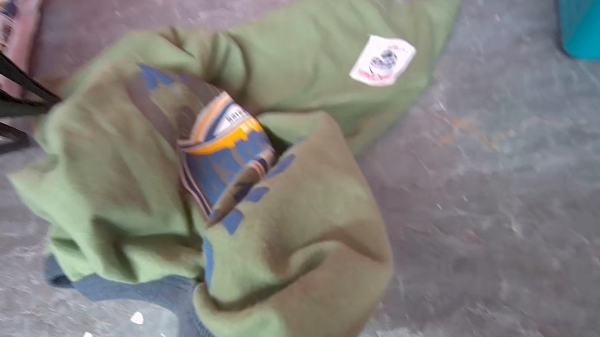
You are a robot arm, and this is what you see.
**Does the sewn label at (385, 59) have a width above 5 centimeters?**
Nope.

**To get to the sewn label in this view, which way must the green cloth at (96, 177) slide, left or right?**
Right.

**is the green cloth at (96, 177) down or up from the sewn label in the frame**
Down.

